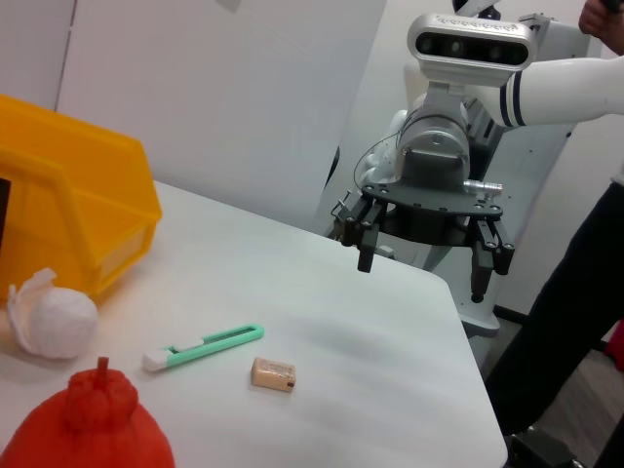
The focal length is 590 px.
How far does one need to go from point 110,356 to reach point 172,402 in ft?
0.204

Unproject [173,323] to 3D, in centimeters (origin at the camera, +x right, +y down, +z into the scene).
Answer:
(-11.1, 7.2, 49.7)

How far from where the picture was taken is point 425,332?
63.7cm

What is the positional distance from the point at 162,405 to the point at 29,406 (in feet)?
0.262

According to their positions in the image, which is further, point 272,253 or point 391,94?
point 391,94

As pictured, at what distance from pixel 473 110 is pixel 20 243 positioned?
1.895 meters

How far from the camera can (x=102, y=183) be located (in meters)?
0.535

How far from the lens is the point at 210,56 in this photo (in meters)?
0.814

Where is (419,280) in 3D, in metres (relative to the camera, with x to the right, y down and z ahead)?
(0.152, 0.058, 0.793)

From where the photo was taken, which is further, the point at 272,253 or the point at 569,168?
the point at 569,168

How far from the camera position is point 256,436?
0.395 m

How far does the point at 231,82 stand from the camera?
0.825 metres

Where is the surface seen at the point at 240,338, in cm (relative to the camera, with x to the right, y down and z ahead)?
(-5.4, 8.4, 48.9)

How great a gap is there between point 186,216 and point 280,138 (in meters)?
0.194

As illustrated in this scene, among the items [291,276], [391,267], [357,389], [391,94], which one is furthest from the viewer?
[391,94]

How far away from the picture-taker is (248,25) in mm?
801

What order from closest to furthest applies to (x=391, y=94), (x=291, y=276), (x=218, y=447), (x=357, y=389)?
(x=218, y=447)
(x=357, y=389)
(x=291, y=276)
(x=391, y=94)

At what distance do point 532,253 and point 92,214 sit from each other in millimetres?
2608

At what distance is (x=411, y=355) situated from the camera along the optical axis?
57.7 centimetres

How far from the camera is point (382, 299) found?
685 millimetres

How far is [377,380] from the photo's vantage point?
510 mm

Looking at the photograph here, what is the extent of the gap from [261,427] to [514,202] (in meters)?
1.801

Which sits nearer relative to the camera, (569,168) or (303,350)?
(303,350)
